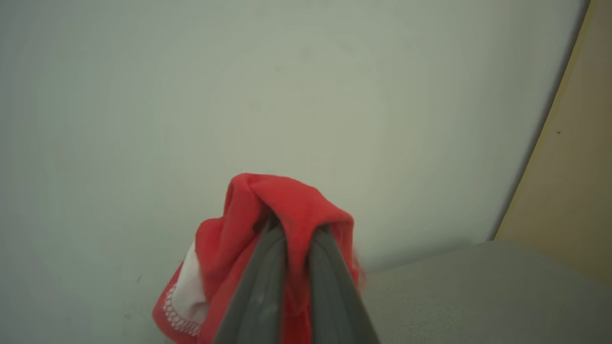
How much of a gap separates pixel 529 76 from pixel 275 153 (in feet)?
2.31

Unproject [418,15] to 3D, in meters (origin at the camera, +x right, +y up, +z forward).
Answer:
(0.200, 0.316, 0.401)

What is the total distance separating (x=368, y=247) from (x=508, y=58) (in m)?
0.57

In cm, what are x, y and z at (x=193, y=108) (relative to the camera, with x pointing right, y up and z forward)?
(-17.1, 12.5, 34.7)

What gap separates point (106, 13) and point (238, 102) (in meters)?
0.19

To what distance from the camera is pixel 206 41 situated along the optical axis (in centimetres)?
31.8

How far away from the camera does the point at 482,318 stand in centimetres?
38.5

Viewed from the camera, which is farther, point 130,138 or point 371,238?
point 371,238

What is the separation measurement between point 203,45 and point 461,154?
0.64 meters

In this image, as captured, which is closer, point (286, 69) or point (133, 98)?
point (133, 98)

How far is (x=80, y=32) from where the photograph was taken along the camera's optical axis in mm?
264

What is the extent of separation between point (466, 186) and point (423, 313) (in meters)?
0.46

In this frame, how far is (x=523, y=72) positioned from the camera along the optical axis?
1.850 ft

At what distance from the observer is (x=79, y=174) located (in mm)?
324

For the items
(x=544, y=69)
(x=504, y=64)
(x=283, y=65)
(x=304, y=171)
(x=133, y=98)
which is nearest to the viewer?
(x=133, y=98)

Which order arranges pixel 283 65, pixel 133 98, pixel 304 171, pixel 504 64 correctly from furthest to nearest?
pixel 504 64 → pixel 304 171 → pixel 283 65 → pixel 133 98

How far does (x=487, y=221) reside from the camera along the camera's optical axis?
2.690 feet

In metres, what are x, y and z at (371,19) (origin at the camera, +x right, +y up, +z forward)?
(0.108, 0.290, 0.380)

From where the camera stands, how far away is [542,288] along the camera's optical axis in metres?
0.48

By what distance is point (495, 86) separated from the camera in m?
0.54

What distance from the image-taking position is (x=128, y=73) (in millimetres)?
300

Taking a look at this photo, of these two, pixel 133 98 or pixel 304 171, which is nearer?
pixel 133 98

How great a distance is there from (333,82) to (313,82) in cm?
3.6
